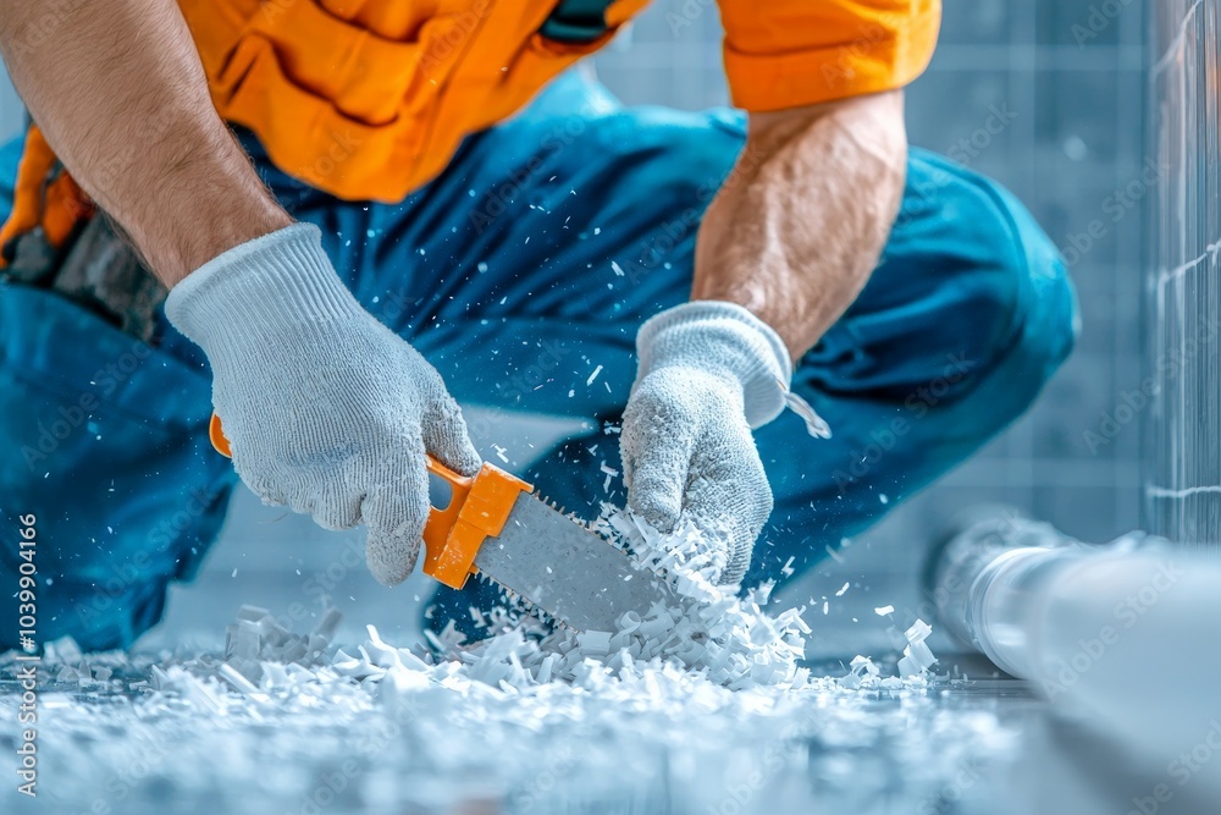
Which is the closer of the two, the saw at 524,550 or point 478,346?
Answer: The saw at 524,550.
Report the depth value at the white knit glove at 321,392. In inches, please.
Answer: Around 38.4 inches.
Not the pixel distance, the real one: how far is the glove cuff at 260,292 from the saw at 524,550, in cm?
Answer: Around 20.4 centimeters.
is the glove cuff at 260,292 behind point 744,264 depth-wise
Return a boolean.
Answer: False
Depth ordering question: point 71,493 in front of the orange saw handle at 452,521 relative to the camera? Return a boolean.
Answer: False
